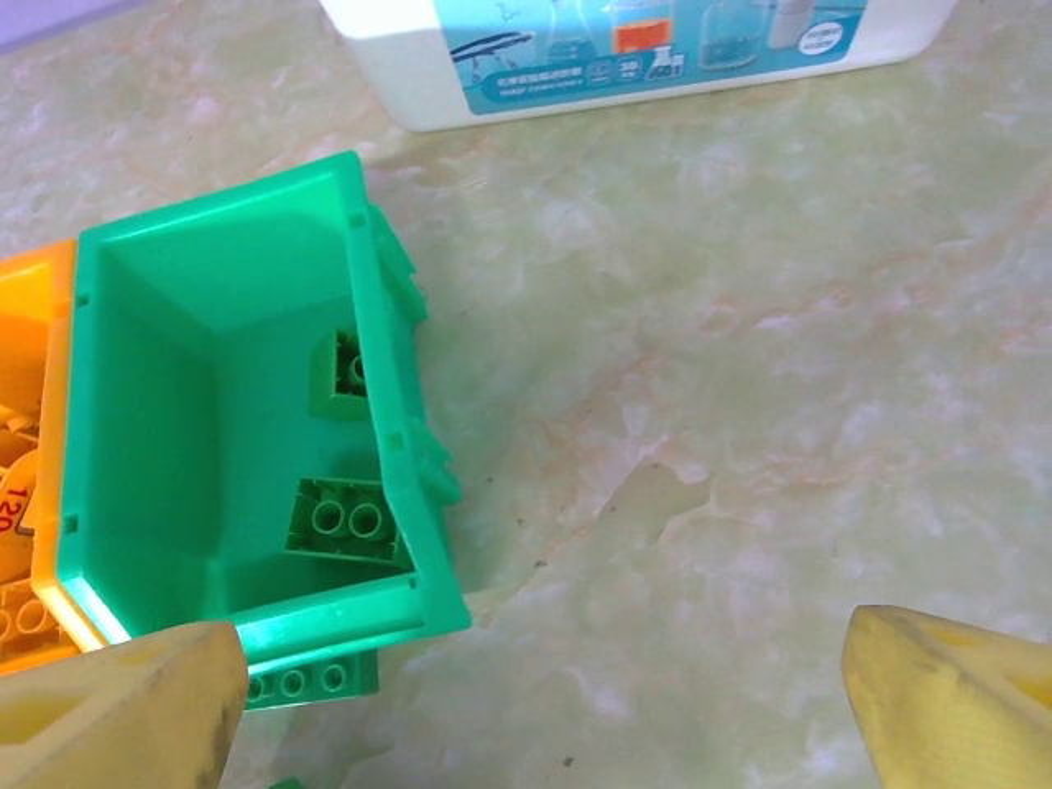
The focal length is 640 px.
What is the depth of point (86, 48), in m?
0.424
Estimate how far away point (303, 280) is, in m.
0.294
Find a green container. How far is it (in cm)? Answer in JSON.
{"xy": [257, 480], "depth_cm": 28.9}
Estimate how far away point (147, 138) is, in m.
0.385
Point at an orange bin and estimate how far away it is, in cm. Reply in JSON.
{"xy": [41, 636], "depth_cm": 25.8}
